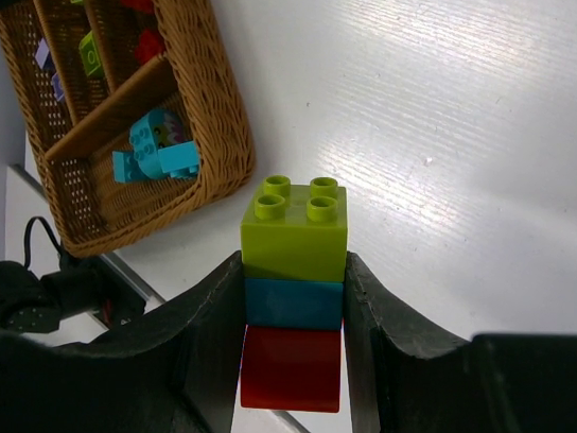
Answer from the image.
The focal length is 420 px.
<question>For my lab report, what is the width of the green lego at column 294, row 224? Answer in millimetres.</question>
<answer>31mm</answer>
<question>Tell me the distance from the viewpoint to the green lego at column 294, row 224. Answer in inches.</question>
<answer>4.8in</answer>
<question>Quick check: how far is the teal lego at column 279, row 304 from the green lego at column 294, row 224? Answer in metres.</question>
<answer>0.026m</answer>
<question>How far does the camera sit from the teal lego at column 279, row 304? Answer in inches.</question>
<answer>5.1in</answer>
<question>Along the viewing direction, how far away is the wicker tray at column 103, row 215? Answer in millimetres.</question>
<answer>518mm</answer>
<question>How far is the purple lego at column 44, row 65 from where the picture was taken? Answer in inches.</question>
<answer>19.3in</answer>
